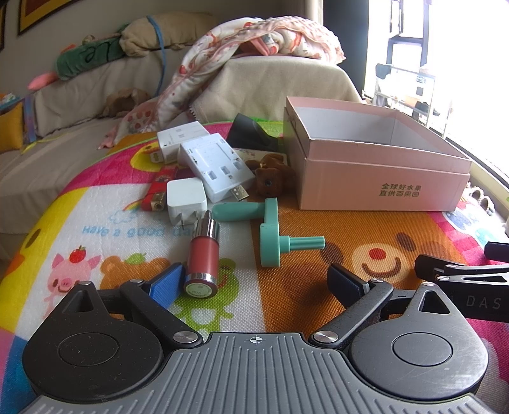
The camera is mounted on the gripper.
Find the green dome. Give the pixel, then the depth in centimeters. I don't see the green dome anywhere in the frame.
